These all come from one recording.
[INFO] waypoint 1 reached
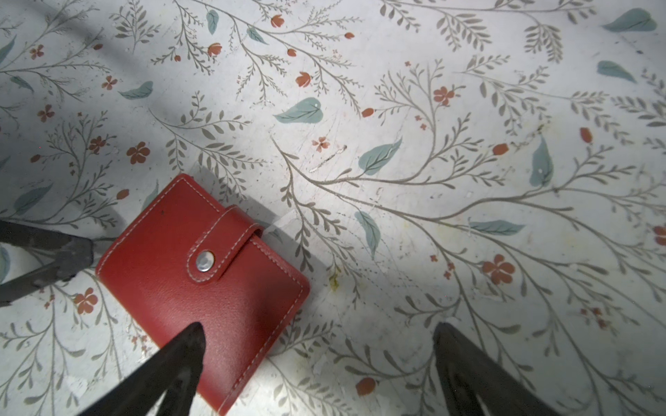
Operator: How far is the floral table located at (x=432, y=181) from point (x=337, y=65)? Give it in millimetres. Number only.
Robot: 101
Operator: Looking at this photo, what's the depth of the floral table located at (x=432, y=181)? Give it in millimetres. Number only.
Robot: 144
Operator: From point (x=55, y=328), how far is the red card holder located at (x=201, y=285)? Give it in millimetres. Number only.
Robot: 114
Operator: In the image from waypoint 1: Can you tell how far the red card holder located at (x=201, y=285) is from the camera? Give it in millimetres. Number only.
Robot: 122
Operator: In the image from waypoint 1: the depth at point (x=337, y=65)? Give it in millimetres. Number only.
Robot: 169
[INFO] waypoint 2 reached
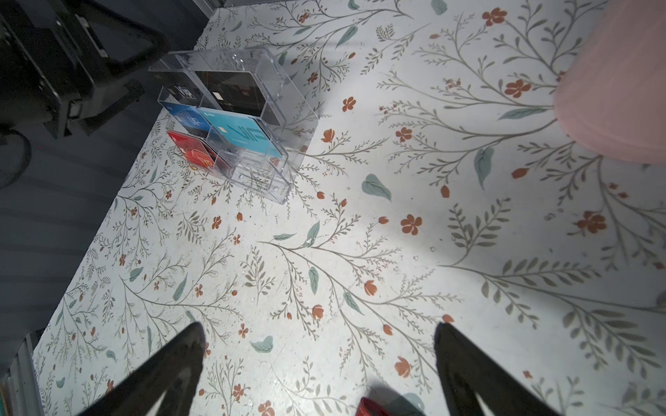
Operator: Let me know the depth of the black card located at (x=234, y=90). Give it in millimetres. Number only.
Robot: 223
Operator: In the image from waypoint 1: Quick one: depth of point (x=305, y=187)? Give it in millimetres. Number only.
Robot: 151
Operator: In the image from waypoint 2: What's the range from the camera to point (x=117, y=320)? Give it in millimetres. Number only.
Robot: 340
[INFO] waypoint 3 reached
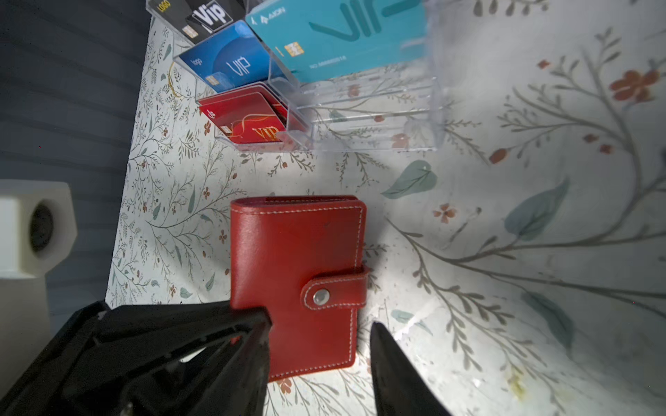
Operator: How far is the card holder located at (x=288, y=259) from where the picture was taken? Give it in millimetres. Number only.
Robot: 125
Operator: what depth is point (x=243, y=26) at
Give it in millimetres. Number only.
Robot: 141
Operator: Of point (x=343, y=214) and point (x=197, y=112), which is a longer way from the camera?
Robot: point (x=197, y=112)
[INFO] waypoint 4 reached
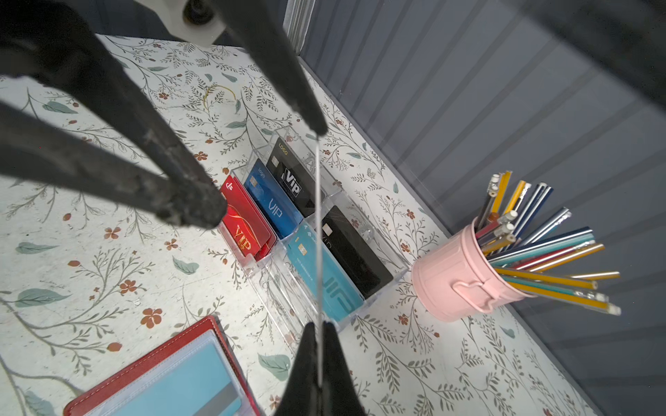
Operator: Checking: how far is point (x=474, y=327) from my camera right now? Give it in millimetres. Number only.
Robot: 338
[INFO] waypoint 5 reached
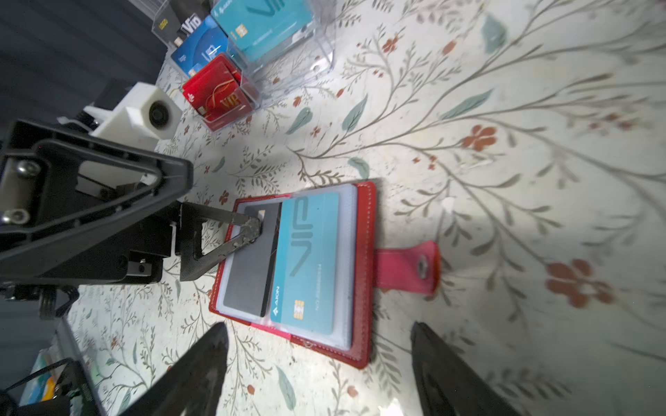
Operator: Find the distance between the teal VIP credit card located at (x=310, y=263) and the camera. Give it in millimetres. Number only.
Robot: 161
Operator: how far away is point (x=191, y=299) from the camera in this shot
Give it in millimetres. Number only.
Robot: 253
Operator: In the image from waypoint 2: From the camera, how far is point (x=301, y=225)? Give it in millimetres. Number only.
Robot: 244
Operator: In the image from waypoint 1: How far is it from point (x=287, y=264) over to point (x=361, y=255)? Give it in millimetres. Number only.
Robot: 44
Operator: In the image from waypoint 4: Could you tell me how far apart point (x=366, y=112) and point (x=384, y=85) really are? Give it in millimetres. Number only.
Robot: 69
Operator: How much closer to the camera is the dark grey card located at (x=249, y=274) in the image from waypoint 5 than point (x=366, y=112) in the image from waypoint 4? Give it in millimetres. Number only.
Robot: 354
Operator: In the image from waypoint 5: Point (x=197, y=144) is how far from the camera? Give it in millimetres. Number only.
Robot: 346
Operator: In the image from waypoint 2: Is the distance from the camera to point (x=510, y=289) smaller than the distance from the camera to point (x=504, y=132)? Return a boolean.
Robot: True
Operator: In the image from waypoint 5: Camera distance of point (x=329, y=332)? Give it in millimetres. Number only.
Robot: 139
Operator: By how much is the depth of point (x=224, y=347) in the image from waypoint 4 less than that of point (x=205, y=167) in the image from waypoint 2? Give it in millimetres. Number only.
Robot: 108
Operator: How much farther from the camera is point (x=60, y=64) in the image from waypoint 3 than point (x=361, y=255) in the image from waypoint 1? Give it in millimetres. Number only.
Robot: 272
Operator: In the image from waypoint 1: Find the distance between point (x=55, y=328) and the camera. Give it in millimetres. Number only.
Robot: 147
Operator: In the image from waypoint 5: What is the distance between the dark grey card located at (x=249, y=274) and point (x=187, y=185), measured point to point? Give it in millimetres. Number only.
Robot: 106
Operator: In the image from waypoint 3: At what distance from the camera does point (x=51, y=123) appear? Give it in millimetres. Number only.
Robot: 416
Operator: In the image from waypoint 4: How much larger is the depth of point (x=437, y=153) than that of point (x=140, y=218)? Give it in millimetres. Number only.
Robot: 197
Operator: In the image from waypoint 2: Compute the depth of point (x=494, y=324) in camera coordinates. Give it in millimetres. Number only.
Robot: 156
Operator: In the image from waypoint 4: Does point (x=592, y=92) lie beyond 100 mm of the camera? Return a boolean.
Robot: True
